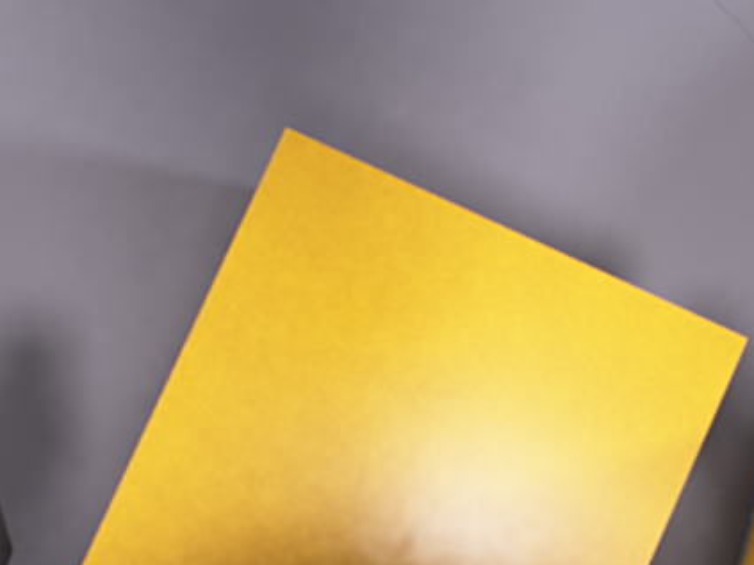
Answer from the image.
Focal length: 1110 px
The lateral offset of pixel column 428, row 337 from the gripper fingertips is 0.004 m to the right.
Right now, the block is 0.008 m from the gripper tips.
